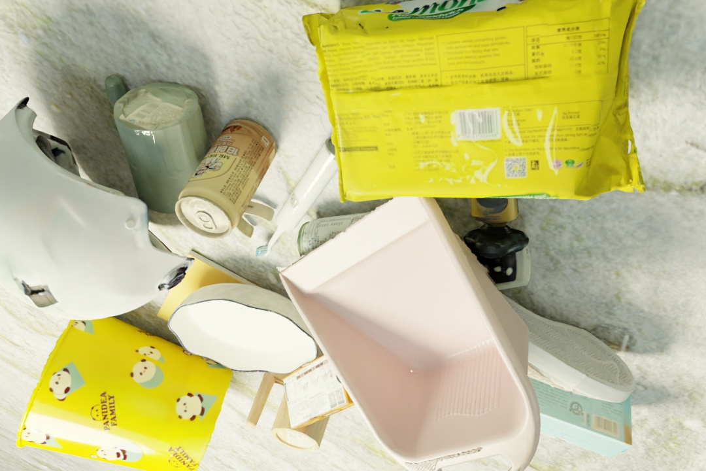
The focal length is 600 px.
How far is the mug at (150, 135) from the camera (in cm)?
60.3
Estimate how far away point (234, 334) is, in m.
0.814
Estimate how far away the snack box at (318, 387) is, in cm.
84.1
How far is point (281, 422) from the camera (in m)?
0.902
